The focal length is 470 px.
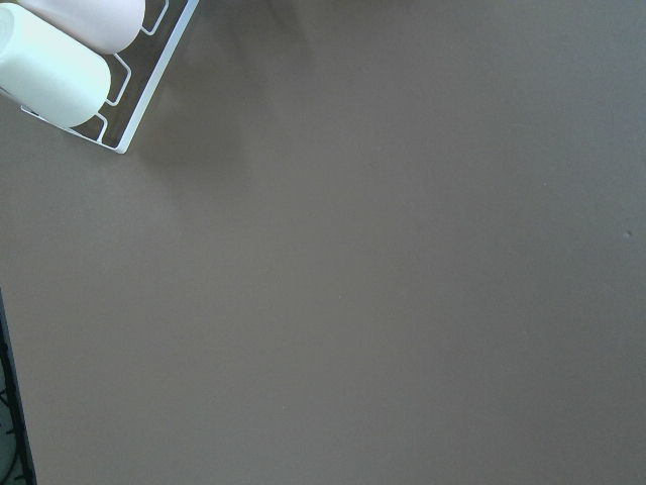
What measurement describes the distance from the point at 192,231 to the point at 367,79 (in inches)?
9.31

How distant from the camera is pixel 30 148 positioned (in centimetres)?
52.4

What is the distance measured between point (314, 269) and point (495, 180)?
0.191 m

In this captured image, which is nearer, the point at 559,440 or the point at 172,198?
the point at 559,440

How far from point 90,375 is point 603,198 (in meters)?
0.522

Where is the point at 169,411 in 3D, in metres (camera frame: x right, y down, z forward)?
(-0.150, 0.162, 0.456)

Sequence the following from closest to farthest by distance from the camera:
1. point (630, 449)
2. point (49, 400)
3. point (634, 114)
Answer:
point (630, 449)
point (634, 114)
point (49, 400)

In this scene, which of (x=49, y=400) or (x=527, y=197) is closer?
(x=527, y=197)

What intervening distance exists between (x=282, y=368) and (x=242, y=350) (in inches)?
1.68

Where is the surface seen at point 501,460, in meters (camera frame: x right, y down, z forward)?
(0.154, 0.186, 0.406)

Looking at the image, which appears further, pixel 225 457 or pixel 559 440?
pixel 225 457

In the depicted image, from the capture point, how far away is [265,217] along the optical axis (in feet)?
1.543

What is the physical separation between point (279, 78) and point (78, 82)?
0.622ft

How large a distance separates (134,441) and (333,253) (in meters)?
0.267

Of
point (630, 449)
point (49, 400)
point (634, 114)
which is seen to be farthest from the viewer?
point (49, 400)

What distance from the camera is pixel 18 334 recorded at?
49.3cm

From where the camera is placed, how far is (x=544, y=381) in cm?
41.1

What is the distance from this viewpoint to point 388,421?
0.425 m

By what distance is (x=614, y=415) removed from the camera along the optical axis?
39.8 centimetres

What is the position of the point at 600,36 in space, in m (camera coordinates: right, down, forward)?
(0.265, -0.199, 0.447)

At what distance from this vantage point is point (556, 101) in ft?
1.458

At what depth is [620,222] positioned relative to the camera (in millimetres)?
421

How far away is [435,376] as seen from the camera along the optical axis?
0.425 metres
